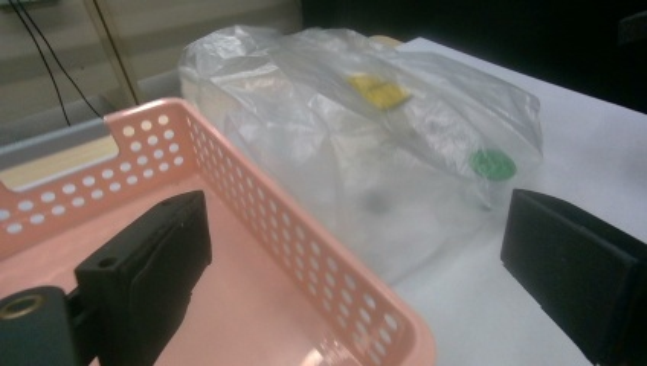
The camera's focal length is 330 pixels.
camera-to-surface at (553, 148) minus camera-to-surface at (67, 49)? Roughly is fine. about -0.77m
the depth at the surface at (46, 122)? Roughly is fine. about 1.36m
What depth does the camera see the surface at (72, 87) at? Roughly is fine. about 1.24m
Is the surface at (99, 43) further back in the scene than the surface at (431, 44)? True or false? true
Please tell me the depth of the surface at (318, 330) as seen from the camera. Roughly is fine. about 0.23m
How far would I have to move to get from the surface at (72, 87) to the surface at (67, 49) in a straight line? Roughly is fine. about 0.14m
